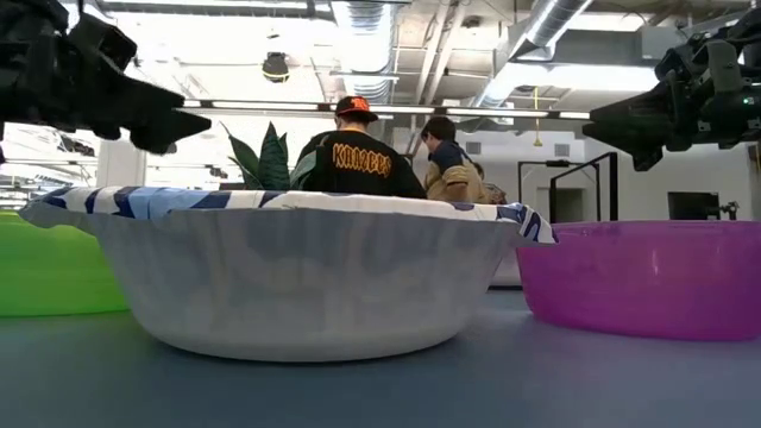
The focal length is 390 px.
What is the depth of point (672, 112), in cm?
37.5
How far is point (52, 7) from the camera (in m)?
0.40
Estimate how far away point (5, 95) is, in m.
0.37
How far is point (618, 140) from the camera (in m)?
0.44
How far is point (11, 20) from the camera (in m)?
0.38
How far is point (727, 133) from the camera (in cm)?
38.9
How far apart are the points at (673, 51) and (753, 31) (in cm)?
7.3
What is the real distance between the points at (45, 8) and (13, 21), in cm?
3.2
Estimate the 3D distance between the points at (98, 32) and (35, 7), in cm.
7.1
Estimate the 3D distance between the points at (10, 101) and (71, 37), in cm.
11.4
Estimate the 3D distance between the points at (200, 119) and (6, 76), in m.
0.17
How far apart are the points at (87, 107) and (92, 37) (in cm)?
9.6
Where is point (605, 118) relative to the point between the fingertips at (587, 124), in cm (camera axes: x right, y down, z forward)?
0.4, 0.0, -2.8
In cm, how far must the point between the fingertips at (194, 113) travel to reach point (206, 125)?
3.0
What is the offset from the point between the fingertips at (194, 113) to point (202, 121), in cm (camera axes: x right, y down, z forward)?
-0.5, 0.2, 3.0
